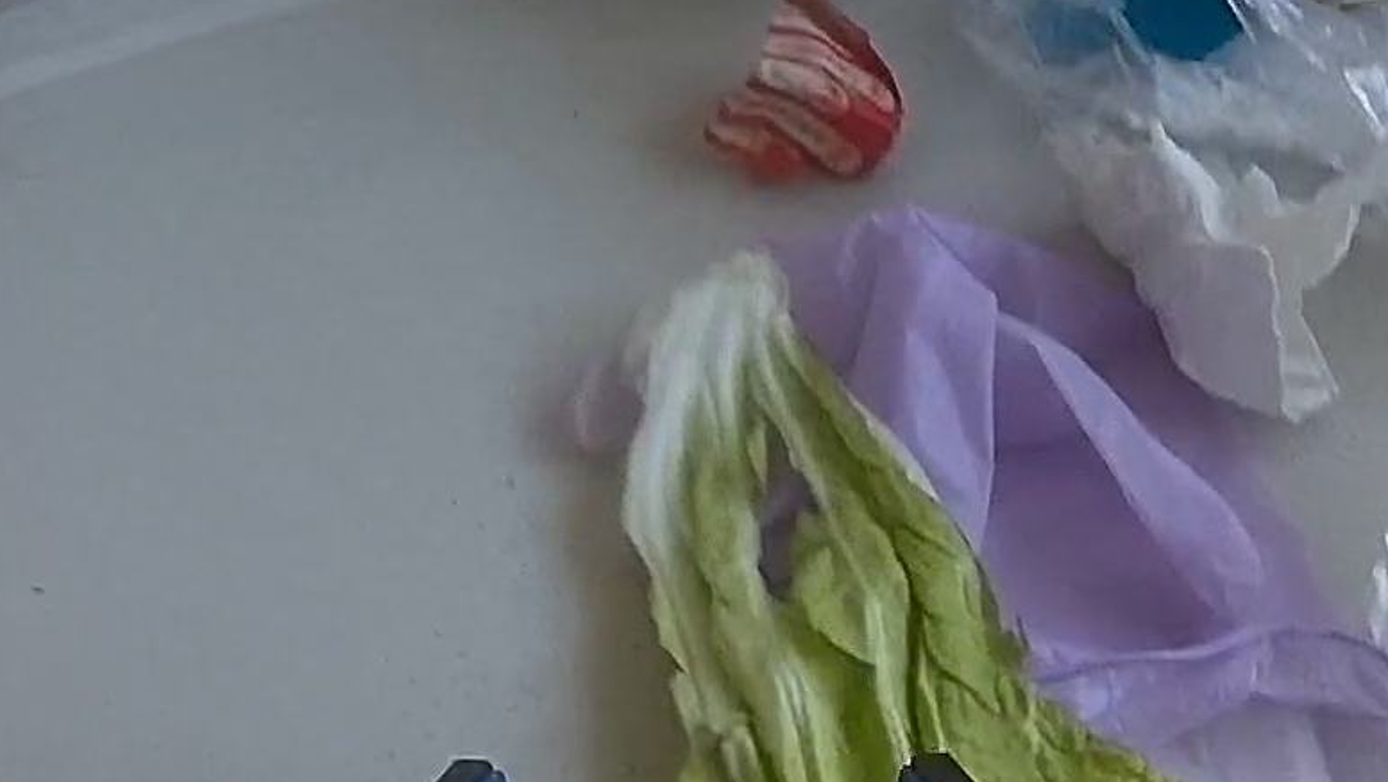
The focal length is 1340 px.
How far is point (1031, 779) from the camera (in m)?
0.193
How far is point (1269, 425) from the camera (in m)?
0.240
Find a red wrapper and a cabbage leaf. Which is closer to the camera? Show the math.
Red wrapper: pixel (807, 110), depth ≈ 28.8 cm
Cabbage leaf: pixel (812, 664), depth ≈ 20.8 cm
Depths: 20.8 < 28.8
Answer: cabbage leaf
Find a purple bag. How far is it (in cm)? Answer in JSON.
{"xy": [1081, 485], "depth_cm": 22.2}
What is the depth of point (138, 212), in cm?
31.4
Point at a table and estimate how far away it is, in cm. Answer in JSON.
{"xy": [204, 378], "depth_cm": 27.5}
